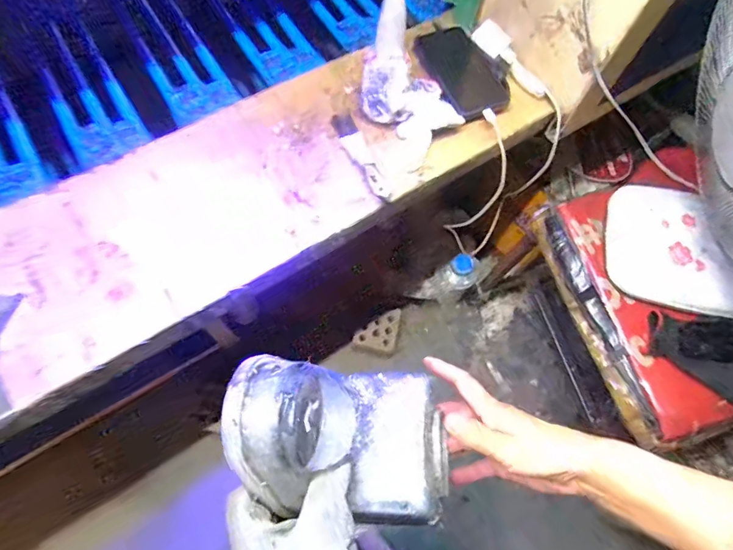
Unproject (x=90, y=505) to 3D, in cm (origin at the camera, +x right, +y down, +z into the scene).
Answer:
(-72.4, 60.4, 115.1)

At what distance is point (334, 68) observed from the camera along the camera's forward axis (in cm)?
62.7

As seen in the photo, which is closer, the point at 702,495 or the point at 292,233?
the point at 702,495

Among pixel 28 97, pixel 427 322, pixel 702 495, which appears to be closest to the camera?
pixel 702 495

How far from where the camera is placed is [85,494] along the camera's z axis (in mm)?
1146

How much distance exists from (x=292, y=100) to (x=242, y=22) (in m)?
0.22

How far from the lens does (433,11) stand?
0.71m

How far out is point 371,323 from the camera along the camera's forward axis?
1.12 meters

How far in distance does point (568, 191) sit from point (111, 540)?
4.759 ft

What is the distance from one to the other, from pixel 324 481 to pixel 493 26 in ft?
2.01

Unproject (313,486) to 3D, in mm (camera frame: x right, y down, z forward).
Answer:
(-35, 140, 290)

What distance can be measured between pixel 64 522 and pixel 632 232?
1.42 metres

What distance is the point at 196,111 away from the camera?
630 mm

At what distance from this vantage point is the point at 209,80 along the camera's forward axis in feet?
2.15

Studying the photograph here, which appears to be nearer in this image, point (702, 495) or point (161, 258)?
point (702, 495)

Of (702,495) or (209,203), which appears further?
(209,203)

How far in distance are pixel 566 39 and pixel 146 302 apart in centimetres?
59.3

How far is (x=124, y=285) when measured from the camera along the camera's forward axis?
489 millimetres

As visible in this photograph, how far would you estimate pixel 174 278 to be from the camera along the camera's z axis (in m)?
0.49

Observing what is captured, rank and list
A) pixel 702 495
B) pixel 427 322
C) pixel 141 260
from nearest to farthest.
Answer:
1. pixel 702 495
2. pixel 141 260
3. pixel 427 322

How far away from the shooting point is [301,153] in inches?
22.05

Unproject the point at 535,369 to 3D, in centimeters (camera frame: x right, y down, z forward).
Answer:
(44.8, 25.0, 116.4)

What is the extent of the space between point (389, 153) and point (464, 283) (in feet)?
1.82
